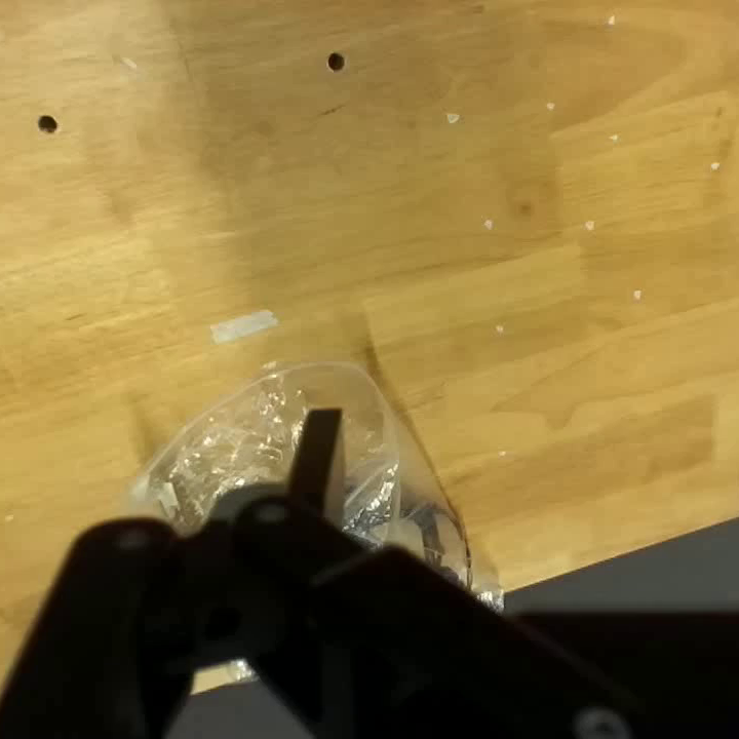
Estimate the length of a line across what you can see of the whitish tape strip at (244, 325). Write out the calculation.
Real span ≈ 4.2 cm
Endpoints: (211, 336), (275, 316)
Span in the image = √((275 − 211)² + (336 − 316)²) = 67 px
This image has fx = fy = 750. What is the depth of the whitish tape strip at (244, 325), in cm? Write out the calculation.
Distance from the camera = focal length × real span ÷ span in the image = 750 × 4.2 ÷ 67 = 47.0 cm
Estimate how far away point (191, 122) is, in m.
0.42
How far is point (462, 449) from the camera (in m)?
0.56
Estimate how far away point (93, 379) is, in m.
0.47
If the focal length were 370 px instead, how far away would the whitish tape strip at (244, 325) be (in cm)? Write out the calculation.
Distance from the camera = focal length × real span ÷ span in the image = 370 × 4.2 ÷ 67 = 23.2 cm
